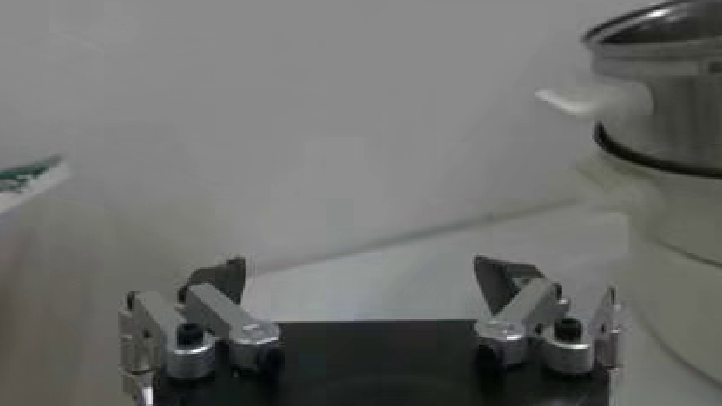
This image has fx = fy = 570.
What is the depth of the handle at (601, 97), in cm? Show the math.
Actual span ≈ 5.7 cm
Edge pixels: (548, 104), (648, 92)
Span in pixels = √((648 - 548)² + (104 - 92)²) = 101 px
Depth = focal length × actual span / span in pixels = 570 × 5.7 / 101 = 32.2 cm
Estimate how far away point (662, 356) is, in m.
0.383
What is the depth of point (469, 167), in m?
0.685
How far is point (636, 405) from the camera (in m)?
0.349
